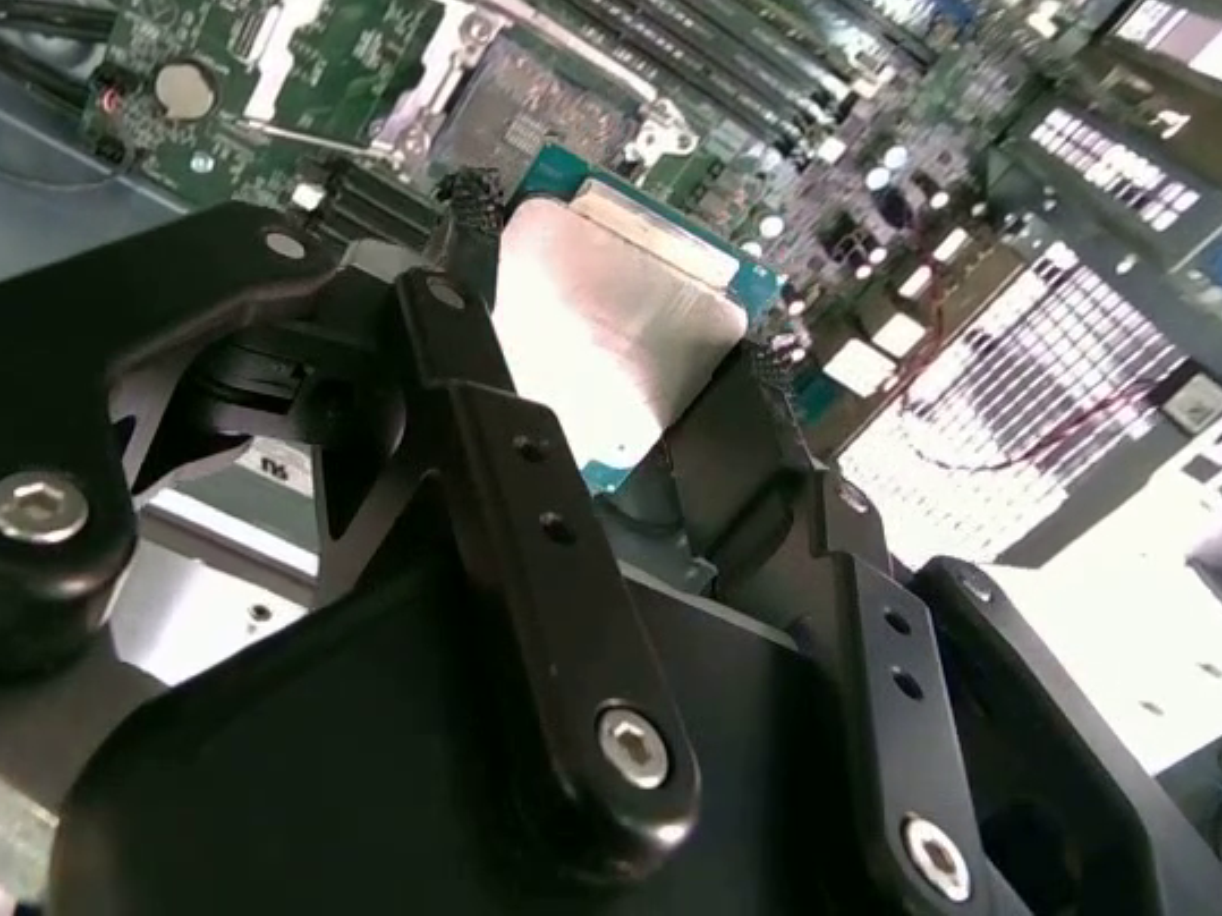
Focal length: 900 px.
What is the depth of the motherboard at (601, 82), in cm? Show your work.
True size ≈ 33.2 cm
Edges: (96, 82), (1037, 82)
Size in pixels = 1037 − 96 = 941 px
Distance = focal length × true size / size in pixels = 900 × 33.2 / 941 = 31.8 cm
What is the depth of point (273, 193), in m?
0.341
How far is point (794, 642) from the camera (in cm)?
9.5
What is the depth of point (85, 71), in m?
0.336
